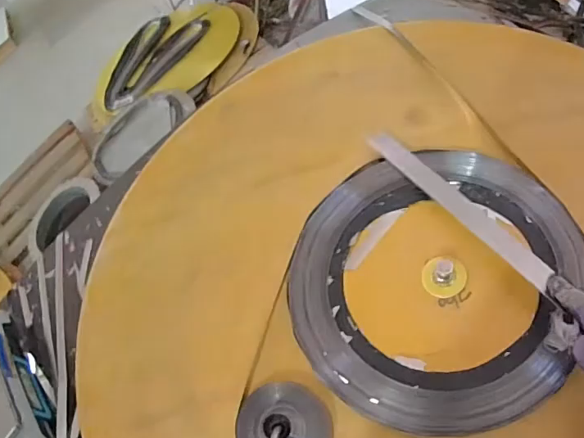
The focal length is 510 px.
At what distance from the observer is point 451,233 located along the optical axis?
56.9 cm

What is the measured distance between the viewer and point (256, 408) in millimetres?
515

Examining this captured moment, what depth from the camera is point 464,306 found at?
1.714ft

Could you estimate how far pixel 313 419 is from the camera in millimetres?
499

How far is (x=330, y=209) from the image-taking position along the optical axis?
628 mm

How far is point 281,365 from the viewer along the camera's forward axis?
0.56m

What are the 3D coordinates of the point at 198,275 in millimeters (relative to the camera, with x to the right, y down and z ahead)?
(-123, 68, 646)

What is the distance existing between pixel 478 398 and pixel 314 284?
22.6cm

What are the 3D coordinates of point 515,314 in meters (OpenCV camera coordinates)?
(0.241, 0.101, 0.501)

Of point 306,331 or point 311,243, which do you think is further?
point 311,243

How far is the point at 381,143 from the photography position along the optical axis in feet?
2.21

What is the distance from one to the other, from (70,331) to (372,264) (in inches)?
19.79

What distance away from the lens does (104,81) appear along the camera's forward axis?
2.25m

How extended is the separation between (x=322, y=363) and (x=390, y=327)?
84 mm

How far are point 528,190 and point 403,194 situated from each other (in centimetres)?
15.6

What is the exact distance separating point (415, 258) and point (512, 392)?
18.9cm

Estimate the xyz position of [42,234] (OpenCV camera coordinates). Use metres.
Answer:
(-0.878, 0.010, 1.600)

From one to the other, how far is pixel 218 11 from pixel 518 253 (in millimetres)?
2109

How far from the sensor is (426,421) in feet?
1.55
